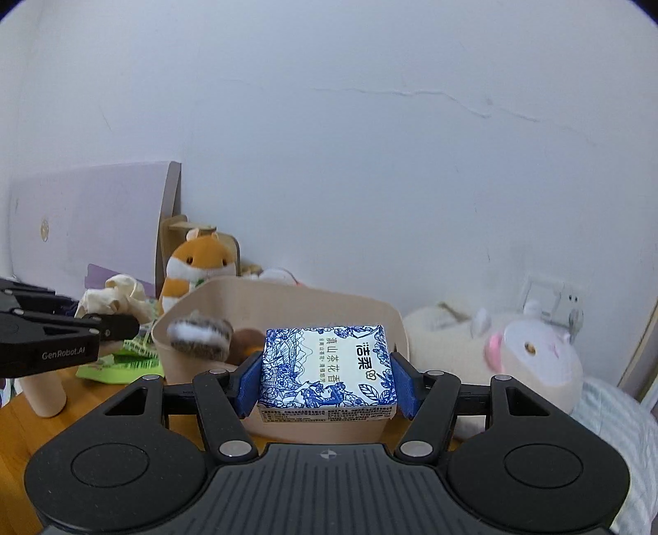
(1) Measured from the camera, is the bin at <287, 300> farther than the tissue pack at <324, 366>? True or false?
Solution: True.
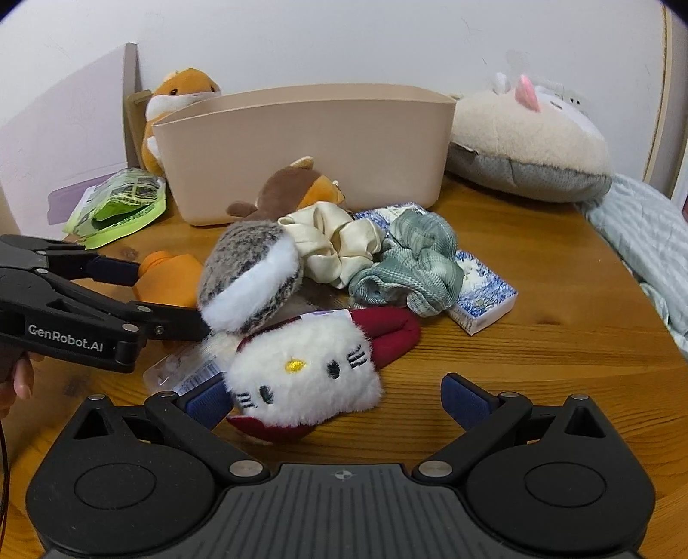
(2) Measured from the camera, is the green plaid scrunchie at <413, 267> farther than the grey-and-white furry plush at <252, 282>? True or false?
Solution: True.
